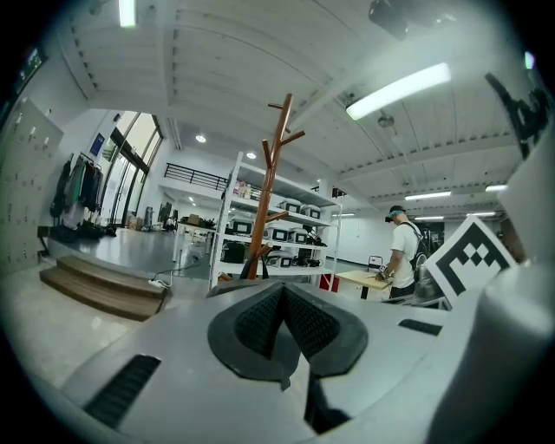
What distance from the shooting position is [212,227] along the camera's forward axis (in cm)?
244.2

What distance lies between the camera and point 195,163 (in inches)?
246.60

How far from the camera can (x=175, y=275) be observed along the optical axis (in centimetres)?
145.6

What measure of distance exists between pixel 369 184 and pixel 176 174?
28.349 feet

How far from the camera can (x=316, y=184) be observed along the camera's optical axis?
6884 mm

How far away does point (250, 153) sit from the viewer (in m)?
6.138

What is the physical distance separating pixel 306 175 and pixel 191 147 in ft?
21.357

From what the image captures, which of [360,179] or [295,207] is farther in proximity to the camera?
[360,179]

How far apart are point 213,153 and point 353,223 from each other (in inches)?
320.74

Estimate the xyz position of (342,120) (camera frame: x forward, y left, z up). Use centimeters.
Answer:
(155.0, -93.2, 147.4)

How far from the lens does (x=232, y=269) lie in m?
1.303

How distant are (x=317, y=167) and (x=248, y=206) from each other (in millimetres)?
1943

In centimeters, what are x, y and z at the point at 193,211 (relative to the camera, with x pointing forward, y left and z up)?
(748.4, 542.5, 59.6)

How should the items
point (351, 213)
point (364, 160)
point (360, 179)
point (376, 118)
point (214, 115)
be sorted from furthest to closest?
point (351, 213) > point (360, 179) > point (364, 160) > point (214, 115) > point (376, 118)

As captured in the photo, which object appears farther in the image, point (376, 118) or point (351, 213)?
point (351, 213)

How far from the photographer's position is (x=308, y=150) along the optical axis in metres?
2.451

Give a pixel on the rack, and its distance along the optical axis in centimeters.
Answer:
(265,191), 38.2 centimeters

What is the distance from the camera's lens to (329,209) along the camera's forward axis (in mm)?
2769
